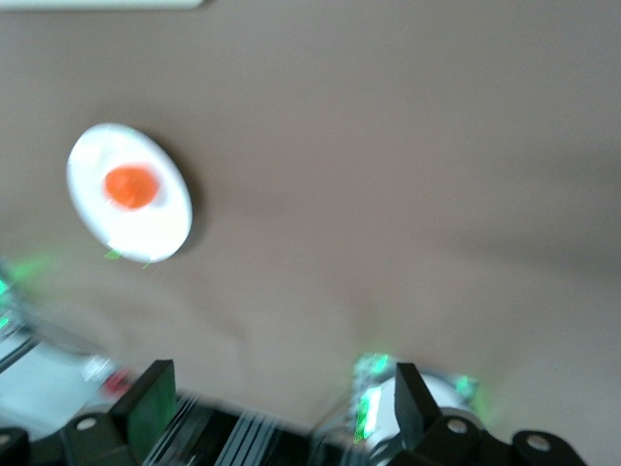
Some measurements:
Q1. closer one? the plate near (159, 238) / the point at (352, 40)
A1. the point at (352, 40)

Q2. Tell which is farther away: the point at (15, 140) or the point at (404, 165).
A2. the point at (15, 140)

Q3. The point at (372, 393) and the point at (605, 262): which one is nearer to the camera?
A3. the point at (605, 262)

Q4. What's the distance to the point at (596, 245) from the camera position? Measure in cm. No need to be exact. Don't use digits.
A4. forty-four centimetres

